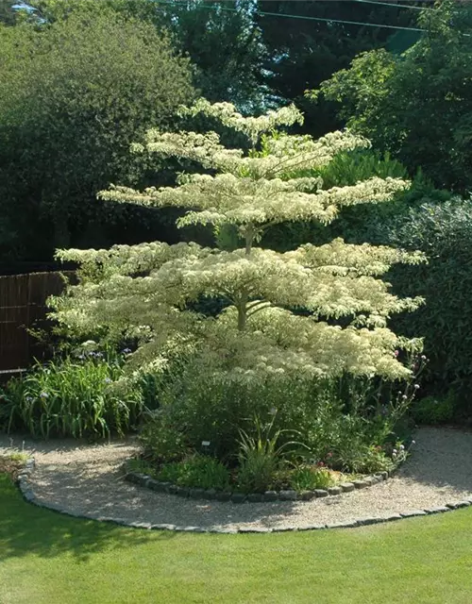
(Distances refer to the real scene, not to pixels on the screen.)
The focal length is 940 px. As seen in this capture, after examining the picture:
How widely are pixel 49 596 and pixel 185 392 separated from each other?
356 cm

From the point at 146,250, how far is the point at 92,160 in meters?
11.8

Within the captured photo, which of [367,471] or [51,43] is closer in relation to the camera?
[367,471]

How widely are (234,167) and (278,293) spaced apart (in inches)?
54.0

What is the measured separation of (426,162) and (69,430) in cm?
884

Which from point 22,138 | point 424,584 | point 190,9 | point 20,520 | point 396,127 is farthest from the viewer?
point 190,9

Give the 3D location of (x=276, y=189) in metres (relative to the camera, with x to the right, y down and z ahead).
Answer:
(0.35, -0.98, 8.20)

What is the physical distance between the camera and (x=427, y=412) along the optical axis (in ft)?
34.2

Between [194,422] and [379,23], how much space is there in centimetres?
1993

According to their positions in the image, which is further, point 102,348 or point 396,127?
point 396,127

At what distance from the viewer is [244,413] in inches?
328

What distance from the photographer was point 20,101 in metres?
20.6

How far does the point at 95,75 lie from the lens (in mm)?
20062

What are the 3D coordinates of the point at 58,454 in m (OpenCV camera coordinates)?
(-1.81, 1.55, 9.59)

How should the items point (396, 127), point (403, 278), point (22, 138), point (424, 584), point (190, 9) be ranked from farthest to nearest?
point (190, 9)
point (22, 138)
point (396, 127)
point (403, 278)
point (424, 584)

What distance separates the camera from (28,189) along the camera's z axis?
21.8 meters

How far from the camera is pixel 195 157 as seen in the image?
28.1ft

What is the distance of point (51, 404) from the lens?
404 inches

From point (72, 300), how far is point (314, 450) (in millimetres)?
2554

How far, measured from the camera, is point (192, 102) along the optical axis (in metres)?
21.3

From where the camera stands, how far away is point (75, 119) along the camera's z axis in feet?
64.8

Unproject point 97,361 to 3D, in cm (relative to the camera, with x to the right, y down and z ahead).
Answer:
(-166, 72, 1131)

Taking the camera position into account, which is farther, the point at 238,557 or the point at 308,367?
the point at 308,367
